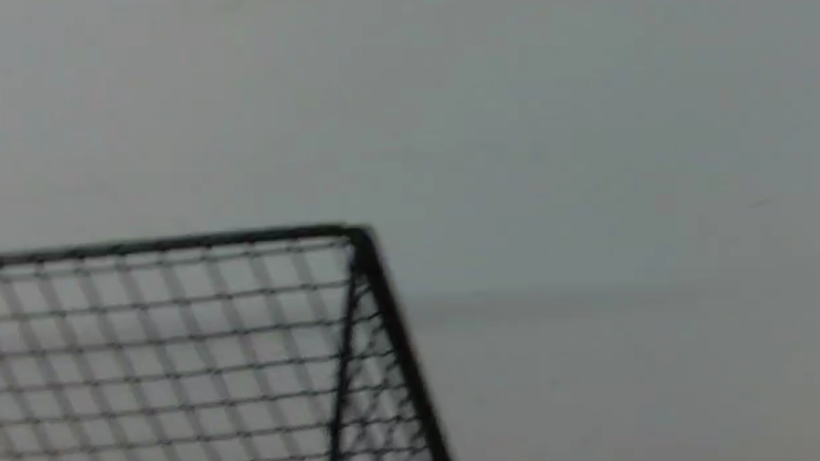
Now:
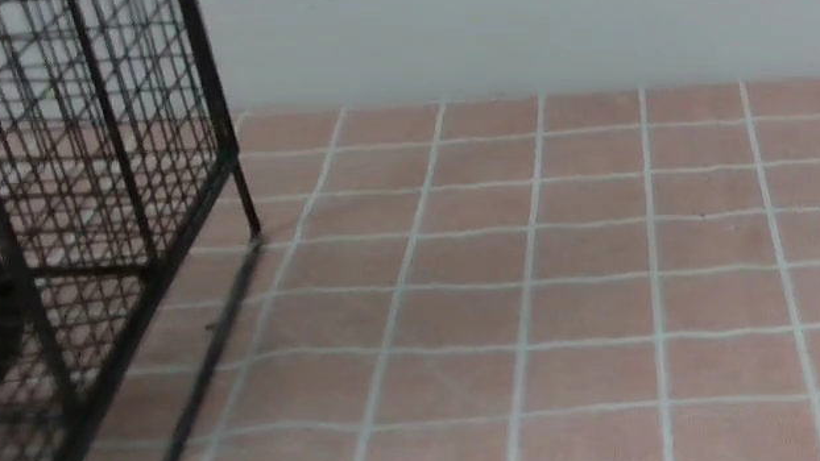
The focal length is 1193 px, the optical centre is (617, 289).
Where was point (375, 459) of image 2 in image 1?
out of view
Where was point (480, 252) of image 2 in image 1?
out of view
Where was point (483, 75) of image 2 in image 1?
out of view
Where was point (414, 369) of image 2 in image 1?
out of view
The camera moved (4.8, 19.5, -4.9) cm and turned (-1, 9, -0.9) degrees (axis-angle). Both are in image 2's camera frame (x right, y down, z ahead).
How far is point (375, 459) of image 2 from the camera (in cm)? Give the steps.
In image 1: out of view, so can't triangulate
Depth by eye ≈ 39.0 cm
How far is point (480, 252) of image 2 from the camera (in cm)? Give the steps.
In image 1: out of view, so can't triangulate
Depth by eye ≈ 48.4 cm
